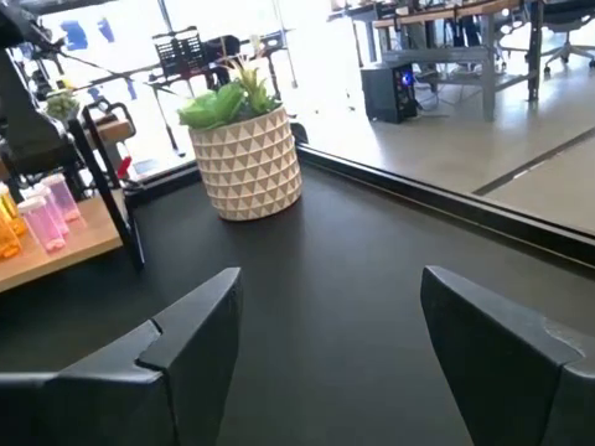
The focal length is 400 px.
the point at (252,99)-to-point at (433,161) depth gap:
2.02 m
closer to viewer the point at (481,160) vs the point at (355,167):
the point at (355,167)
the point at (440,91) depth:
3.81 m
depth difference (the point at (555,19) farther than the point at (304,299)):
2.54 m
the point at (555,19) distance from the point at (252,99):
3.39 m
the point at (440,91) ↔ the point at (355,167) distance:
3.69 m
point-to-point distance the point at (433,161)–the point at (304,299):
2.35 m
